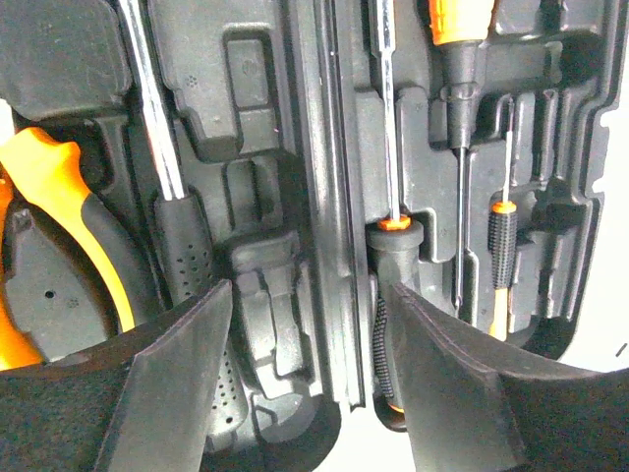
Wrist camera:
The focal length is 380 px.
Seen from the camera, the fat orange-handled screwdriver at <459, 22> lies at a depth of 15 centimetres.
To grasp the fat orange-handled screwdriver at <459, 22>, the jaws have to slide right.
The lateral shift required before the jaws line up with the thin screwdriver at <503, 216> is 10 centimetres to the right.
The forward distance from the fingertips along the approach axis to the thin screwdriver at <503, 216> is 5 centimetres.
